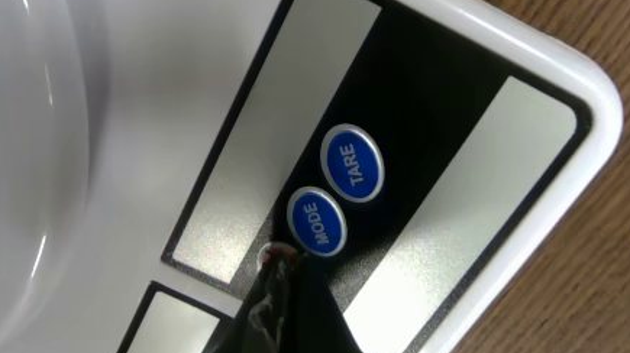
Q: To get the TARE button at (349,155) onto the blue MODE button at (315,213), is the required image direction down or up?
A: Down.
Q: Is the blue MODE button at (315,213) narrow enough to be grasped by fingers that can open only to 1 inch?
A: Yes.
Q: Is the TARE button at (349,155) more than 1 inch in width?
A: No.
